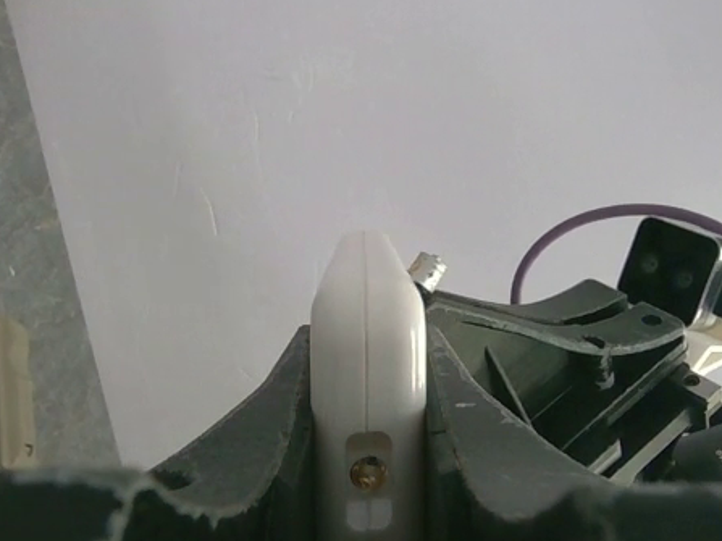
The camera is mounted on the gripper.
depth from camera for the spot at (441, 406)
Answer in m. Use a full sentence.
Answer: From where the picture was taken, the spot at (441, 406) is about 0.10 metres away.
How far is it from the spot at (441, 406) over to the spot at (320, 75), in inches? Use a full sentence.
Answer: The vector from the spot at (441, 406) to the spot at (320, 75) has a length of 32 inches.
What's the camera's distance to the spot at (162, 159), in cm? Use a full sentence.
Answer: From where the picture was taken, the spot at (162, 159) is about 85 centimetres away.
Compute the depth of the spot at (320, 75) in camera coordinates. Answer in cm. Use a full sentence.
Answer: The estimated depth of the spot at (320, 75) from the camera is 86 centimetres.
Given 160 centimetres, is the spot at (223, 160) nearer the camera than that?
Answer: yes
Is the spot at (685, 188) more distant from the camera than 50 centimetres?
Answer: yes
